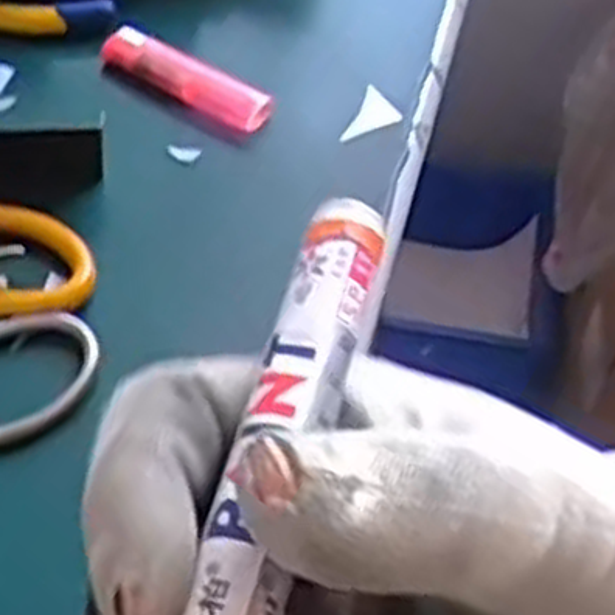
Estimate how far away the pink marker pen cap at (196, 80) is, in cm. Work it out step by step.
Endpoints: (106, 38), (266, 122)
Actual size ≈ 7.6 cm
Apparent size = √((266 - 106)² + (122 - 38)²) = 181 px
Focal length ≈ 1190 px
Depth = focal length · actual size / apparent size = 1190 · 7.6 / 181 = 50.0 cm
